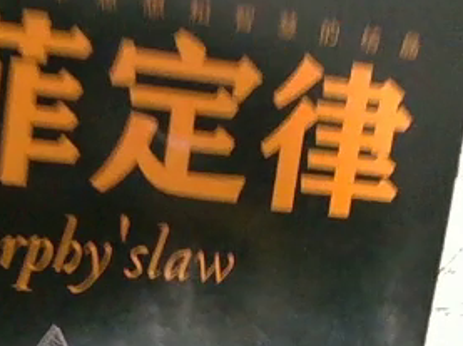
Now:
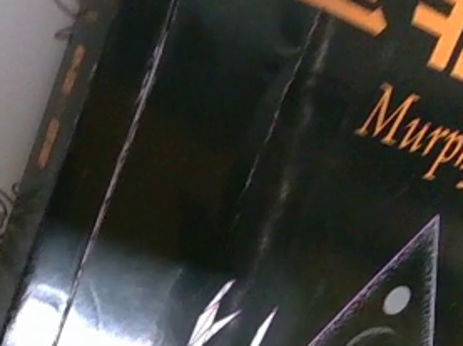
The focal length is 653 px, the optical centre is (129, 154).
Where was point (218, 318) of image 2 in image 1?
out of view
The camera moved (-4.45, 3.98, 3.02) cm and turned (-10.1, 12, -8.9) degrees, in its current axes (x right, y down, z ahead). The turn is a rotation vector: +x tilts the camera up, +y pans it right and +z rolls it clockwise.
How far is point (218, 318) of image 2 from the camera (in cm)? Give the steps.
In image 1: out of view, so can't triangulate
Estimated depth ≈ 10.5 cm
